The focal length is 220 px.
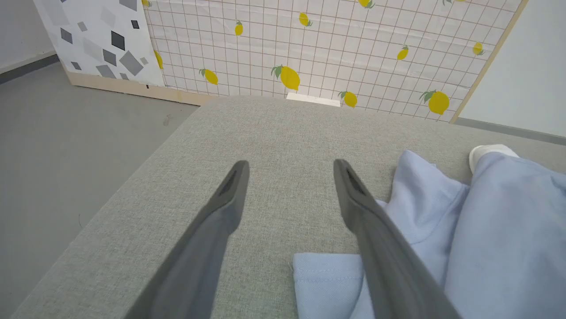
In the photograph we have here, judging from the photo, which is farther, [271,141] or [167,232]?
[271,141]

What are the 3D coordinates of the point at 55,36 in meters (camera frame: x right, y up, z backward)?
(-0.957, 0.489, -0.873)

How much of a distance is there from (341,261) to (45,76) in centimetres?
169.9

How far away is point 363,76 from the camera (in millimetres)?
778

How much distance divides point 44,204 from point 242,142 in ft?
2.248

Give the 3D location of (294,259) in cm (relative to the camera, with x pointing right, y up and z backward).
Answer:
(1.0, -8.6, -17.2)

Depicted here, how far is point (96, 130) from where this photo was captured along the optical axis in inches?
32.31

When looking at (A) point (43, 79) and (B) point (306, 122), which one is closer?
(B) point (306, 122)

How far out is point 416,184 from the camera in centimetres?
23.3

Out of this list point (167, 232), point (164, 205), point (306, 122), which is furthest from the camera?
point (306, 122)

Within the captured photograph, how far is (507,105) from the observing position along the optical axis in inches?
35.89

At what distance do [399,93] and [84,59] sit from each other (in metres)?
1.319

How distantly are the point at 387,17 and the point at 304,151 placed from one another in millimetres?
631

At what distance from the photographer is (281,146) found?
0.283m

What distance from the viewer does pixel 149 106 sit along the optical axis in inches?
38.35

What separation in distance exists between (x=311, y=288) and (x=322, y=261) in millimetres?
22

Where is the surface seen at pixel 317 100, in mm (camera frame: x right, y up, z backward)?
(140, 197, -842)

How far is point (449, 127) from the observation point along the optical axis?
0.351 m

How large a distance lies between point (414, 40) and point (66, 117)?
1.334 m

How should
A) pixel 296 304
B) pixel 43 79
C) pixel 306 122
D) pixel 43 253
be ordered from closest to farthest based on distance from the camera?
pixel 296 304 < pixel 306 122 < pixel 43 253 < pixel 43 79

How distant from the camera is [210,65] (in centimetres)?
85.2

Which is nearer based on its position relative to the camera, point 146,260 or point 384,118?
point 146,260

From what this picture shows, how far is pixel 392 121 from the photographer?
1.148ft
